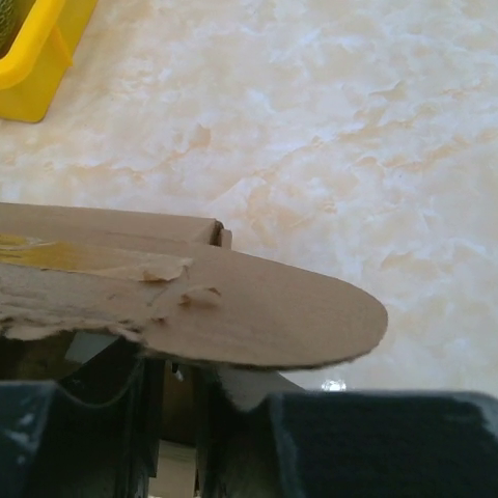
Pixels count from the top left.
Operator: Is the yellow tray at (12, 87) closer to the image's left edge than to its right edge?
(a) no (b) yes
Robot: (b) yes
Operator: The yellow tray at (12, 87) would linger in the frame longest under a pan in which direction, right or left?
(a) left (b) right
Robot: (a) left
